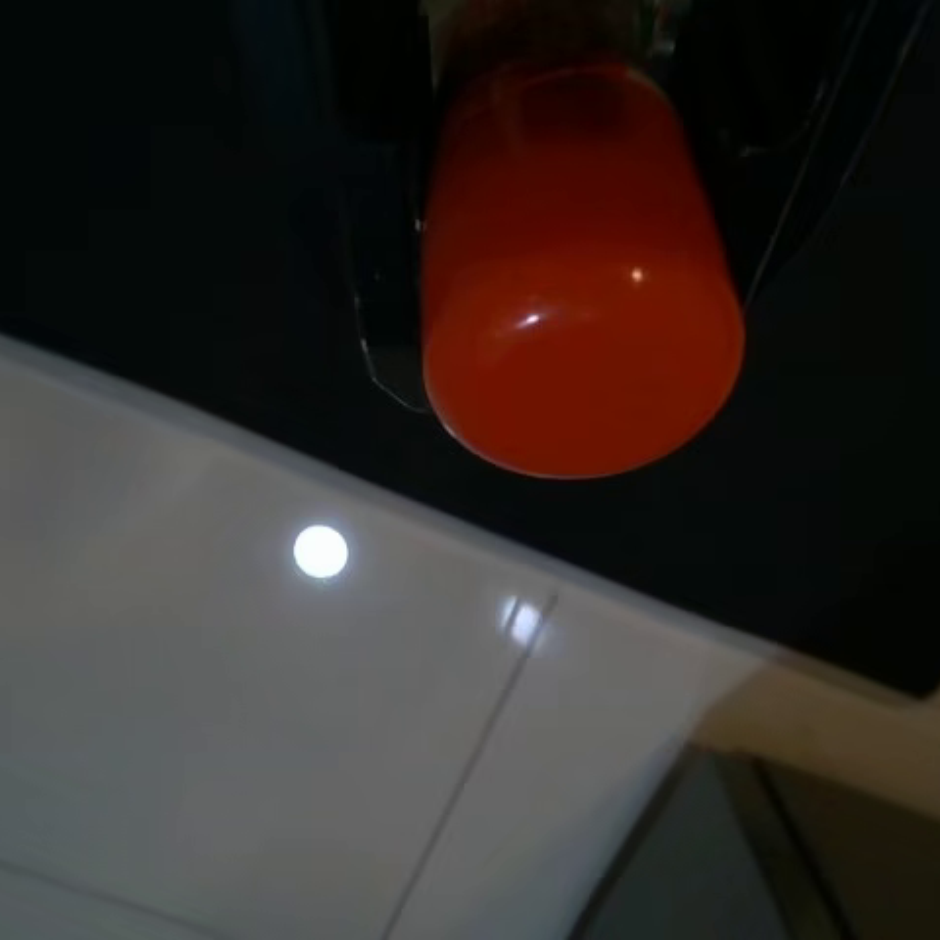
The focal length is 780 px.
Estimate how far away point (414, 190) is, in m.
0.07
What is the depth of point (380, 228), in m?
0.07
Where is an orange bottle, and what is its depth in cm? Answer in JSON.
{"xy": [572, 277], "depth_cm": 6.1}
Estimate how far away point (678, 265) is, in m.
0.06
